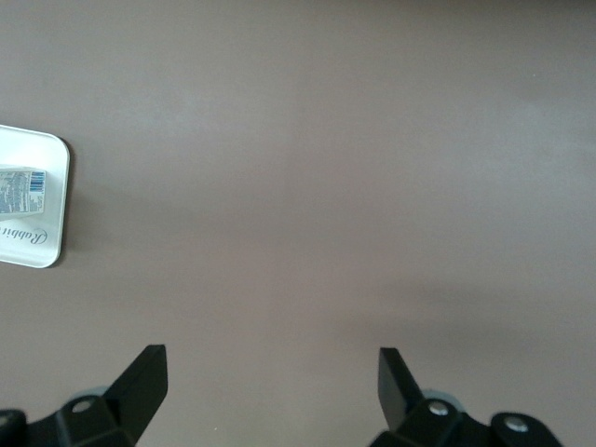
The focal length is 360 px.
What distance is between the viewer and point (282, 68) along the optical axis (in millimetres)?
554

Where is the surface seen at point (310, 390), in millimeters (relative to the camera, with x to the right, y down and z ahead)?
(18, 287, 622)

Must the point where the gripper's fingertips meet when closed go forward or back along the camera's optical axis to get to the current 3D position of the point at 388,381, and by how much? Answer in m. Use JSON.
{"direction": "back", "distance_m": 0.035}

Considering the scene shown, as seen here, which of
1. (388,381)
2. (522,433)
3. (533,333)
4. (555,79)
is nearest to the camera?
(522,433)

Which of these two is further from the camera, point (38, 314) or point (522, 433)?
point (38, 314)

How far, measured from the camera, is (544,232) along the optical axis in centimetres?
57.6

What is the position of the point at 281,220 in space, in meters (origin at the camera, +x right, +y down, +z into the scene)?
(-0.030, -0.008, 0.584)

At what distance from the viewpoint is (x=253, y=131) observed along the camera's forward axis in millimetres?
567

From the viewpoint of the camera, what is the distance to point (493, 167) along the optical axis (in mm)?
565

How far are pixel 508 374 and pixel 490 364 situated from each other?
0.038 m

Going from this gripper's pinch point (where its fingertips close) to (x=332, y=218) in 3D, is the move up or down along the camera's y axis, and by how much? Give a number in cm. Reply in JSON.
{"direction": "up", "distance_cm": 7.0}

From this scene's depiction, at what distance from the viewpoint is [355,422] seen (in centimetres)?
62.7

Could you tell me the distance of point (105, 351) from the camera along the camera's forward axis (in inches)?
24.51

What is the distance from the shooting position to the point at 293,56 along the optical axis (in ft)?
1.808

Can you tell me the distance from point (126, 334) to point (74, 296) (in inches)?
4.26

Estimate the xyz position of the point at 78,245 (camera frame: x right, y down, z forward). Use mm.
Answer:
(-371, 34, 599)

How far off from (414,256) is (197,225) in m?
0.357

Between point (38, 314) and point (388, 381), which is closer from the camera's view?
point (388, 381)

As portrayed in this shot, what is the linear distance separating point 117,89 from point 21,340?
464 millimetres

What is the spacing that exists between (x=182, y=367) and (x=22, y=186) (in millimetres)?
385

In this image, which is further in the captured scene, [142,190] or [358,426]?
[358,426]

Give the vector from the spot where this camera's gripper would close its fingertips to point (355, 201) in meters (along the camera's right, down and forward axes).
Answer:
(0.098, -0.097, 0.414)

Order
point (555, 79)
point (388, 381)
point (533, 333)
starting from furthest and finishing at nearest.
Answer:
1. point (533, 333)
2. point (555, 79)
3. point (388, 381)

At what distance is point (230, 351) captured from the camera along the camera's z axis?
616 millimetres

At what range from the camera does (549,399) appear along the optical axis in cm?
61.2

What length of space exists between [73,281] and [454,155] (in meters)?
0.663

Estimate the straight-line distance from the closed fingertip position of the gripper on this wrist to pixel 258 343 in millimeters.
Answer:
475
